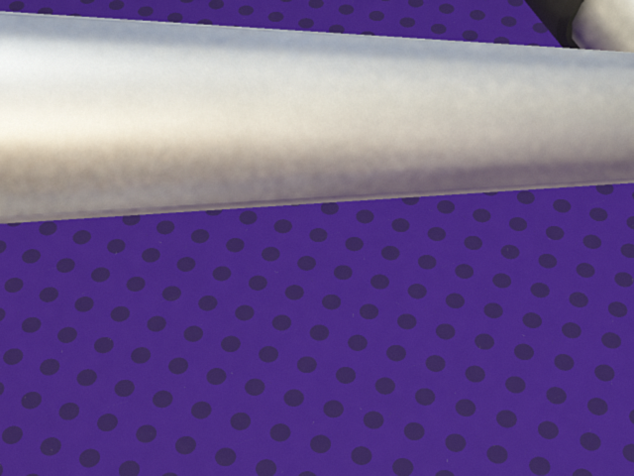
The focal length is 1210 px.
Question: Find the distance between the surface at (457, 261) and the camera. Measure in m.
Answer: 1.64 m or so.

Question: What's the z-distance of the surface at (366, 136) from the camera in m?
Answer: Approximately 0.32 m.

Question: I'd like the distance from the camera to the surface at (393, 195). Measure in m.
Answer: The surface at (393, 195) sits about 0.36 m away.

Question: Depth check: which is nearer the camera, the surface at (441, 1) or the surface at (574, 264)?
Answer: It's the surface at (574, 264).

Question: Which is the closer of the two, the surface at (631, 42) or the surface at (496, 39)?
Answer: The nearer one is the surface at (631, 42).

